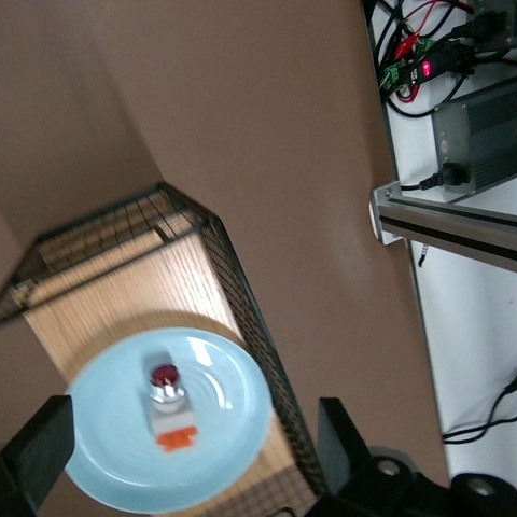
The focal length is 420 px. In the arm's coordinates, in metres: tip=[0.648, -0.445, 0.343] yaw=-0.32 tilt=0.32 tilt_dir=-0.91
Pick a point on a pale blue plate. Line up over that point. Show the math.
Pale blue plate: pixel (116, 465)
Going straight down, the gripper lands at: (147, 282)
Error right in the picture ≈ -0.040 m
Error up in the picture ≈ -0.177 m
Picture right, in the arm's axes = (cos(yaw), sin(yaw)) = (cos(-0.32), sin(-0.32)) = (0.949, -0.315)
Picture up, in the arm's axes = (-sin(yaw), cos(yaw)) = (0.315, 0.949)
Move = error right · picture right + error up · picture up = -0.040 · (0.949, -0.315) + (-0.177) · (0.315, 0.949) = (-0.094, -0.155) m
Goal = tip + move = (0.648, -0.445) + (-0.094, -0.155) = (0.554, -0.600) m
Length of the move = √((-0.094)² + (-0.155)²) = 0.181 m
Lined up before moving (within 0.02 m)? 0.181 ≥ 0.02, so no
